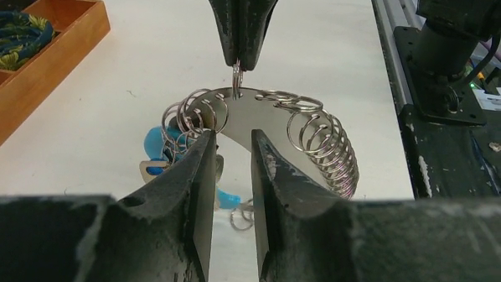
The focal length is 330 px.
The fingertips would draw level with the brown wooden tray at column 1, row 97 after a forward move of 12.0 centimeters.
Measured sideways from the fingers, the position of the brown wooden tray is 22.8 centimeters to the left.
